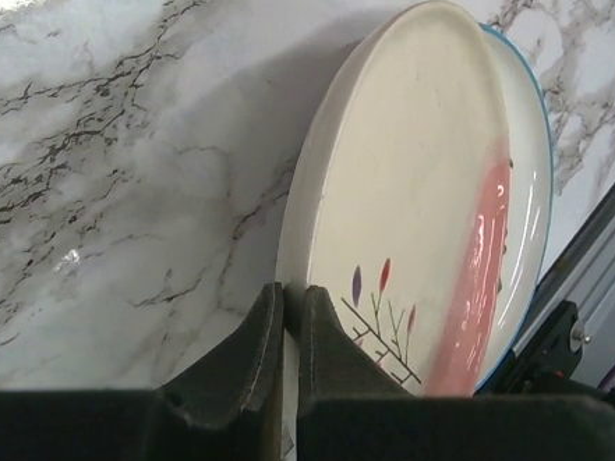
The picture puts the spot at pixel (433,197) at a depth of 8.6 inches.
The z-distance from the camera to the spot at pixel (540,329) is 17.7 inches.
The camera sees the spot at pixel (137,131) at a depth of 7.8 inches.
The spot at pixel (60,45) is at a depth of 7.0 inches.
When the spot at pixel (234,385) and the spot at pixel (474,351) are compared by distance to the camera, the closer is the spot at pixel (234,385).
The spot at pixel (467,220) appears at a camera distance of 9.6 inches.
